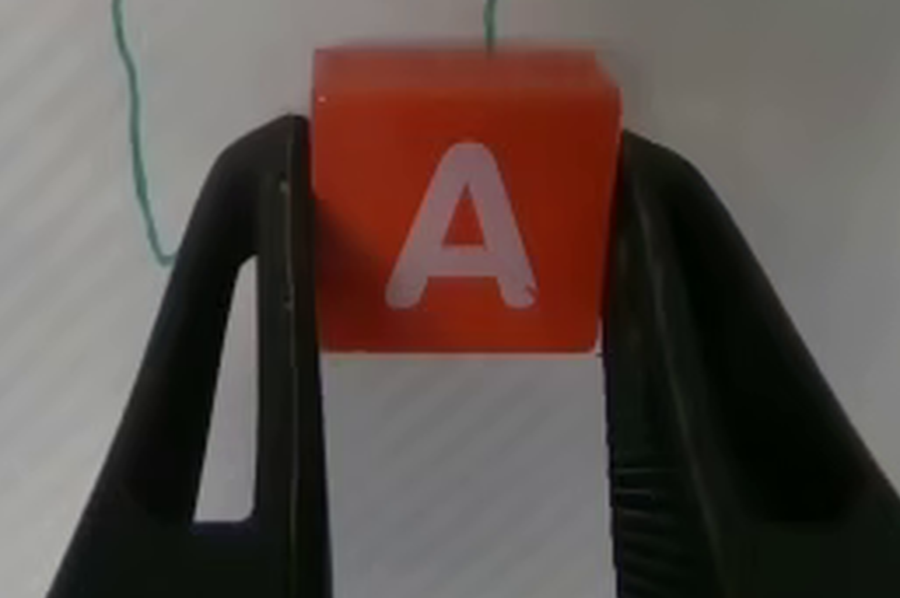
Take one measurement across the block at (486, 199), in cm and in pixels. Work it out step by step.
Actual size ≈ 2.8 cm
Edge pixels: (316, 199), (611, 199)
Size in pixels = 611 − 316 = 295 px
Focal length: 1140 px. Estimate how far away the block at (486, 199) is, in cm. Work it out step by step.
Distance from the camera = focal length × actual size / size in pixels = 1140 × 2.8 / 295 = 10.8 cm
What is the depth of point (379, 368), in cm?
14.1
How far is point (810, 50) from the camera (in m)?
0.131
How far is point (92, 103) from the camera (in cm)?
12.9
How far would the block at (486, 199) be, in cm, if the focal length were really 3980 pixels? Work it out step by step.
Distance from the camera = focal length × actual size / size in pixels = 3980 × 2.8 / 295 = 37.8 cm
